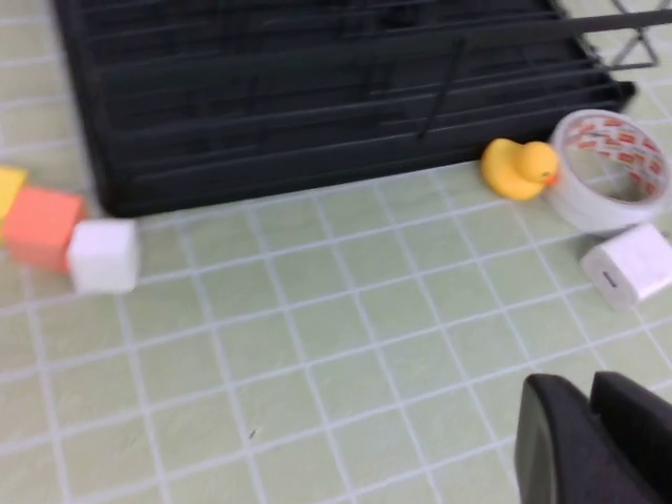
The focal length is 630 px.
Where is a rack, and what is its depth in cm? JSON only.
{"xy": [315, 95], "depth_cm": 47.8}
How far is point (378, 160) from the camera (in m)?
0.458
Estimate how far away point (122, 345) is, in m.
0.377
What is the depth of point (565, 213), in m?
0.478
